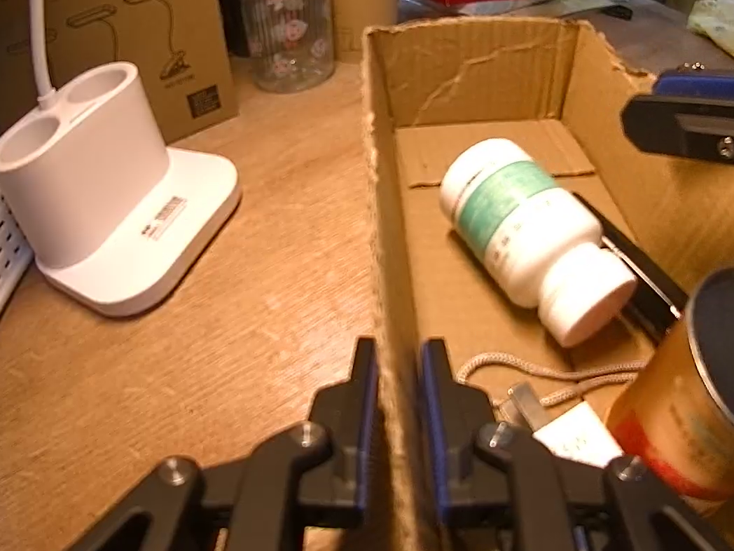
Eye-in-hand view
**Question:** The white pill bottle: how wide? Roughly is fine.
**Answer:** approximately 40 millimetres

